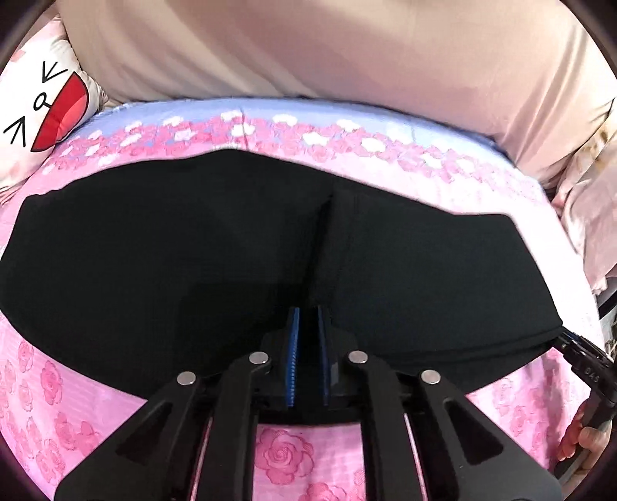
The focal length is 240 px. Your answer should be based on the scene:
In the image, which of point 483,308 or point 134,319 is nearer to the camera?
point 134,319

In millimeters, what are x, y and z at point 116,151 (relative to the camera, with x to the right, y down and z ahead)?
(-300, -157, 257)

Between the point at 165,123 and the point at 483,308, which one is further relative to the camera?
the point at 165,123

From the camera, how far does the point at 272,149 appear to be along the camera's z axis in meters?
0.28

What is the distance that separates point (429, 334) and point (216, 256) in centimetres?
15.9

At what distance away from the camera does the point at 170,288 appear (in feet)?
0.45

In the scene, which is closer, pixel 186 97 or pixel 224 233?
pixel 224 233

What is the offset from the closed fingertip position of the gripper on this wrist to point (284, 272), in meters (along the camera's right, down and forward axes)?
(-0.015, -0.021, 0.027)

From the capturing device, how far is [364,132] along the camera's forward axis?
0.35m

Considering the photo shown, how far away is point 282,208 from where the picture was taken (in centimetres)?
18.8

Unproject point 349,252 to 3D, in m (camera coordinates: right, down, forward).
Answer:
(0.031, 0.001, 0.172)

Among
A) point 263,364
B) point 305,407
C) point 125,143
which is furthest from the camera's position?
point 125,143

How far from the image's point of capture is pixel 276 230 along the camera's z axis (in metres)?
0.17

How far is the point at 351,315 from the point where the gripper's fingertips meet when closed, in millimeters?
34

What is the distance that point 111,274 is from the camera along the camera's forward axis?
13.0cm

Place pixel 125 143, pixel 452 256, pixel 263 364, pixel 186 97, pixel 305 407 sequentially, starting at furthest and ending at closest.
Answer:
pixel 186 97 > pixel 125 143 > pixel 452 256 > pixel 305 407 > pixel 263 364

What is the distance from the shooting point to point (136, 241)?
0.484 ft

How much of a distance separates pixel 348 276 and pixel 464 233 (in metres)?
0.13

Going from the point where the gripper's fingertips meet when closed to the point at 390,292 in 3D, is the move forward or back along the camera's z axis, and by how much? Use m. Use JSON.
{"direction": "forward", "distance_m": 0.029}

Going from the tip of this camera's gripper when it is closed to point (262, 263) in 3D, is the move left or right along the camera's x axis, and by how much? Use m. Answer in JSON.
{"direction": "left", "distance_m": 0.030}

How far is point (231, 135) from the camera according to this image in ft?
0.97

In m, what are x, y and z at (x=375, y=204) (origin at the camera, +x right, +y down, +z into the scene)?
(0.061, -0.043, 0.206)

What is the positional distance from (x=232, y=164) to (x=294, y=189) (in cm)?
6.8

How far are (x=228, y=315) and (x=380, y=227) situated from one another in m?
0.14

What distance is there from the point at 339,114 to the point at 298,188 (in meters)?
0.27

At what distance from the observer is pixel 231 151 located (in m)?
0.22

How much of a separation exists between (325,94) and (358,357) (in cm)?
44.7
